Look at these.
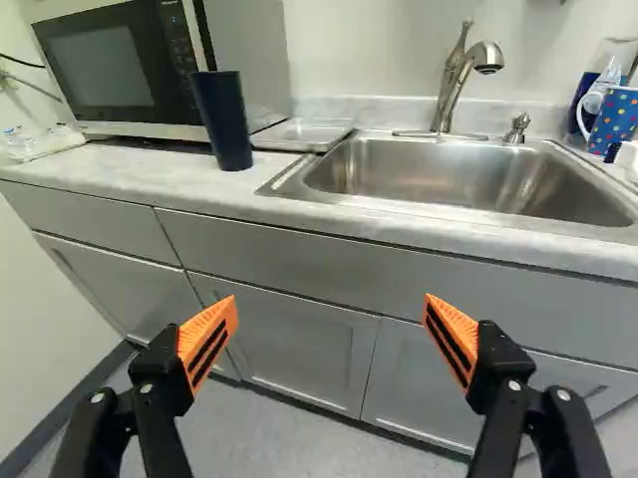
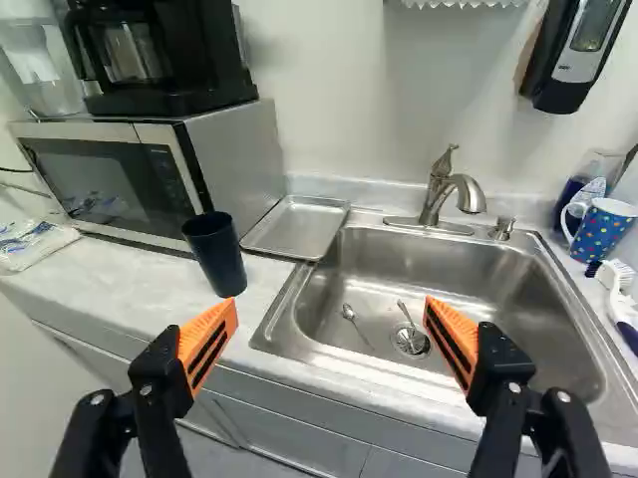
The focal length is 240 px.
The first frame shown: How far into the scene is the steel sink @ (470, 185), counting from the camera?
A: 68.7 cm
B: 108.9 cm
A
